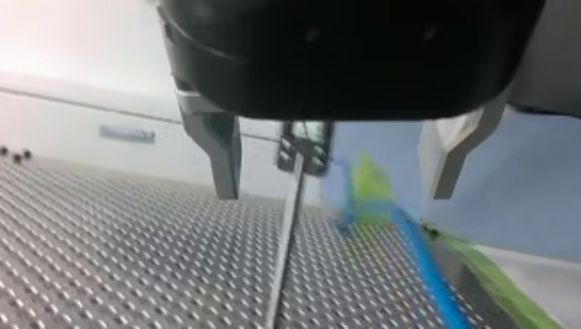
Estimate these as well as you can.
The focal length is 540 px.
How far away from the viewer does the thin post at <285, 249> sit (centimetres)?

32.5 cm.

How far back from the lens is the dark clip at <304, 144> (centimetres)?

31.5 cm.

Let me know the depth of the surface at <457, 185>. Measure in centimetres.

101.2 cm.

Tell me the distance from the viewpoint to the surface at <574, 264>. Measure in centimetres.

71.3 cm.

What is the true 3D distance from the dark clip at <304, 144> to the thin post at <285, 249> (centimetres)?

6.5 cm.

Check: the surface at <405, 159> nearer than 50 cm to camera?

No.

